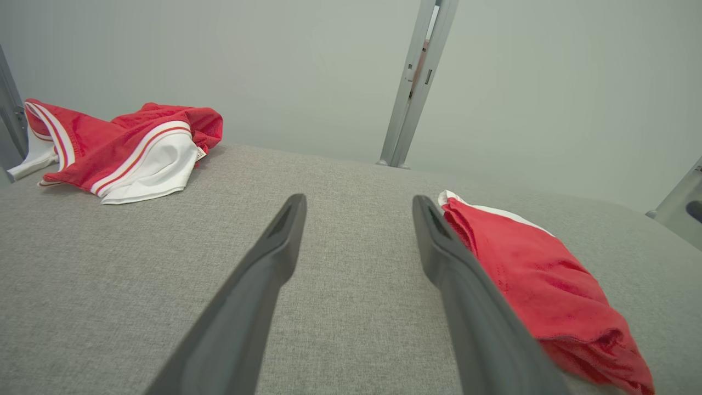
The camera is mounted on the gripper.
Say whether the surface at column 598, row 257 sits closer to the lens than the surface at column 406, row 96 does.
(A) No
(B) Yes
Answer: (B) Yes
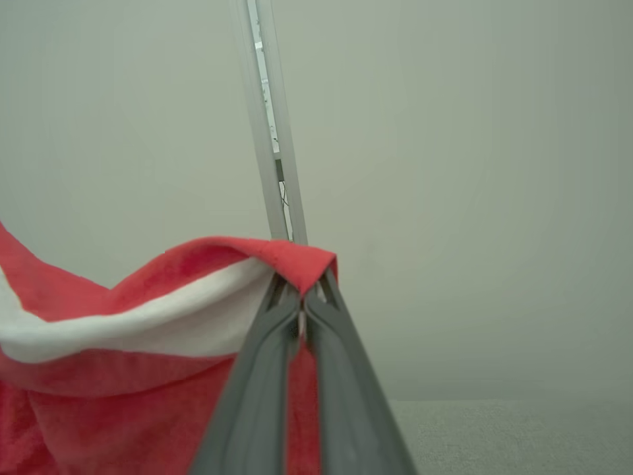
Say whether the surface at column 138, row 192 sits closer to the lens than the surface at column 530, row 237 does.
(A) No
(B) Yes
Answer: (A) No
